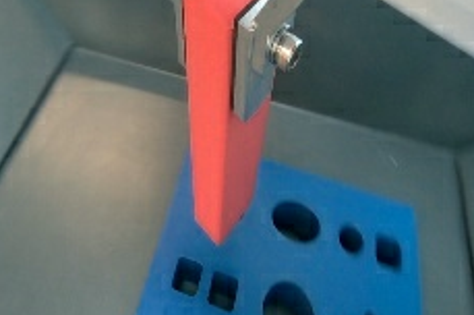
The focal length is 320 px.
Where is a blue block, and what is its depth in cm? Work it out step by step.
Position in the image: (323, 309)
Edge pixels: (147, 283), (419, 283)
Span in pixels = 419 − 147 = 272 px
Physical span ≈ 23.7 cm
Depth = focal length × physical span / span in pixels = 320 × 23.7 / 272 = 27.9 cm
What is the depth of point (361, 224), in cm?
30.4
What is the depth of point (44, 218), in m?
0.366
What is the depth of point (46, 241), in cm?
35.4
